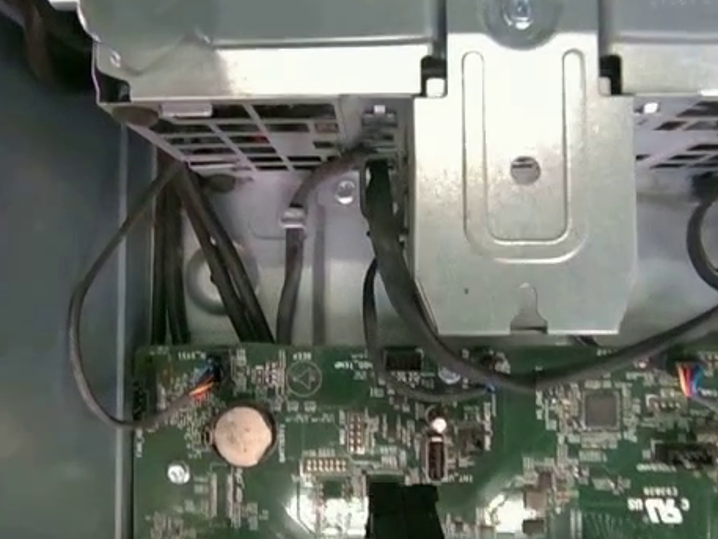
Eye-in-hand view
[request] Can you tell if point <582, 497> is more than 300 millimeters away from the camera?
[reply] Nope.
[request] How far is the coin battery located at <242, 432> from me, looking through this camera, in mm?
[reply] 211 millimeters or so.
[request] Camera-to-point <528, 343> range, in mm?
[reply] 221 millimeters or so.
[request] how far away is point <0, 527> from the camera in this shot
I need it in mm.
[reply] It's about 145 millimeters away.
[request] Give me the direct distance from point <528, 343> to the coin battery located at <242, 432>. I need it in mm.
[reply] About 104 millimeters apart.
